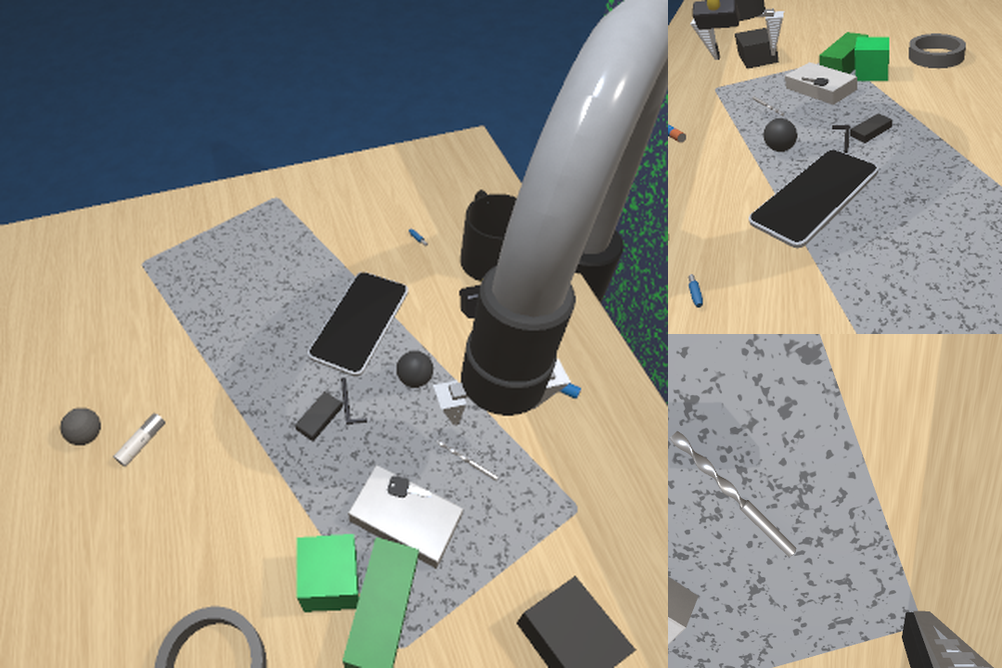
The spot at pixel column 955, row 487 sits 17.4 cm from the camera.
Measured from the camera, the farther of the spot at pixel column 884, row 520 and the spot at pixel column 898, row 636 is the spot at pixel column 898, row 636.
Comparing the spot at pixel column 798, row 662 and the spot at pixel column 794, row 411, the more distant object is the spot at pixel column 798, row 662.
